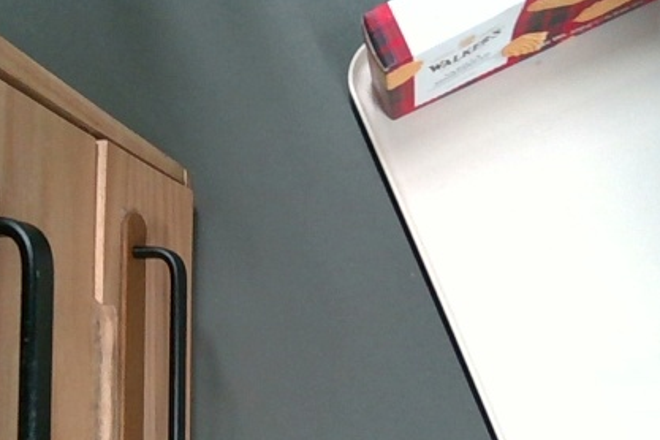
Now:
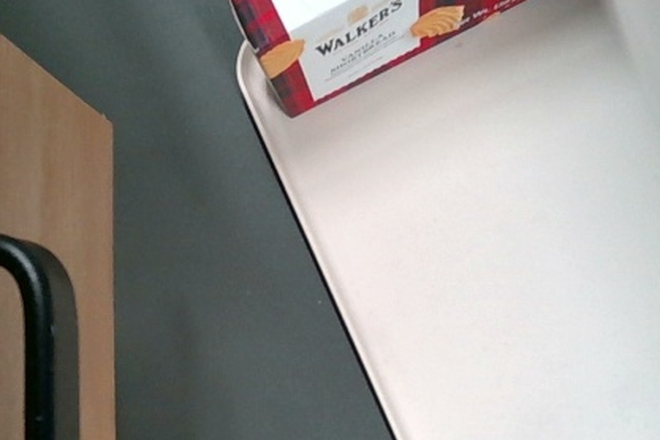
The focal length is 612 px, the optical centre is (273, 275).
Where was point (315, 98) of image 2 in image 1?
[416, 104]
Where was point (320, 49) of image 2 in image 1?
[432, 68]
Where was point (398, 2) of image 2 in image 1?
[497, 31]
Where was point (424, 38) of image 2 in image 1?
[511, 57]
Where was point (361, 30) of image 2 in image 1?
[466, 53]
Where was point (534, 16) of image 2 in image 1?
[604, 40]
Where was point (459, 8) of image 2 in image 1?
[543, 34]
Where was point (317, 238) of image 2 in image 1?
[413, 222]
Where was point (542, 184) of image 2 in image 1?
[605, 181]
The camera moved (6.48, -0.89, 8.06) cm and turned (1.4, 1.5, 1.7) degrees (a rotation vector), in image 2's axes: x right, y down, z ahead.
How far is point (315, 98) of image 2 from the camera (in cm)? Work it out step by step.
Same point in image 1: (416, 104)
Lens distortion: small
Corrected for the turn = (416, 104) rotated by (-1.4, -1.5, -1.7) degrees = (393, 117)
Disparity in x = 393 − 315 = 78 px
Pixels from centre = 393 − 273 = 120 px
Depth = (focal length × move right − pixels from centre × move ahead) / disparity = (612 × 6.48 − 120 × 8.06) / 78 = (3965.76 − 967.2) / 78 = 2998.56 / 78 = 38.4 cm
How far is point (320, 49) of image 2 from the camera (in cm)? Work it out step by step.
Same point in image 1: (432, 68)
Lens distortion: small
Corrected for the turn = (432, 68) rotated by (-1.4, -1.5, -1.7) degrees = (408, 81)
Disparity in x = 408 − 320 = 88 px
Pixels from centre = 408 − 273 = 135 px
Depth = (focal length × move right − pixels from centre × move ahead) / disparity = (612 × 6.48 − 135 × 8.06) / 88 = (3965.76 − 1088.1) / 88 = 2877.66 / 88 = 32.7 cm
